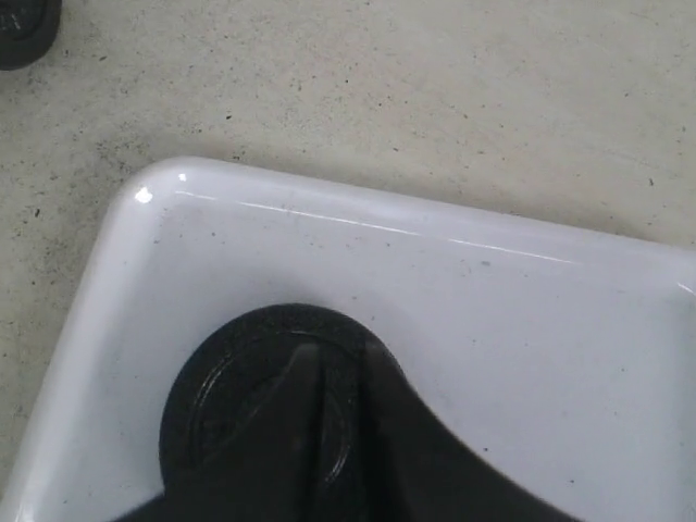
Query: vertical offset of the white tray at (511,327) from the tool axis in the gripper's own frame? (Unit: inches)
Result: down: 1.5 inches
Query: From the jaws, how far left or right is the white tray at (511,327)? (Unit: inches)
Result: right: 2.7 inches
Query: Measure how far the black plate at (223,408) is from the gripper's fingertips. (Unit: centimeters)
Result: 8.9 centimeters
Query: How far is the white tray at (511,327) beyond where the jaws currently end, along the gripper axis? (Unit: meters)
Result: 0.087 meters
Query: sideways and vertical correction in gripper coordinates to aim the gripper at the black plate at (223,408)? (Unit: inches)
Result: left: 1.7 inches, down: 2.1 inches
